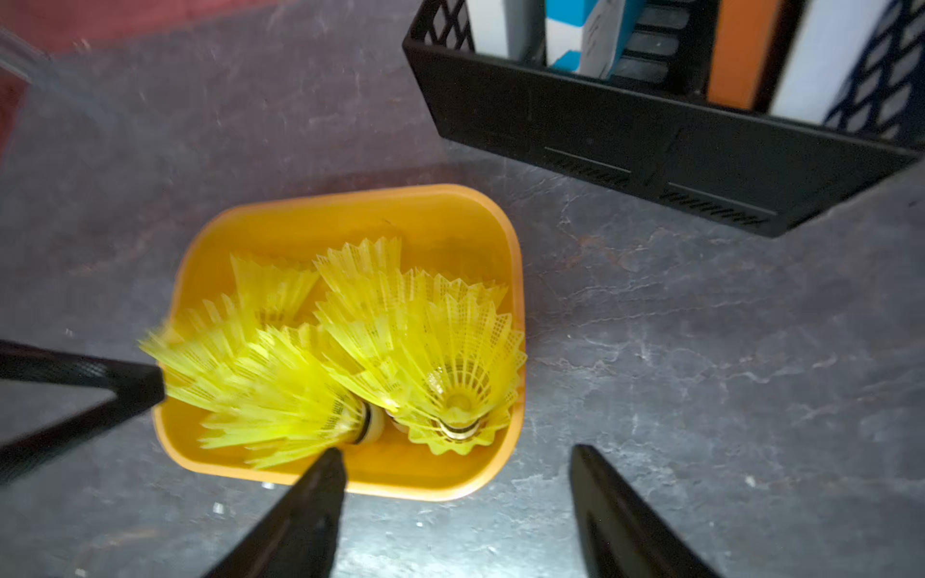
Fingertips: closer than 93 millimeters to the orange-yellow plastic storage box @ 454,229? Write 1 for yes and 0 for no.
0

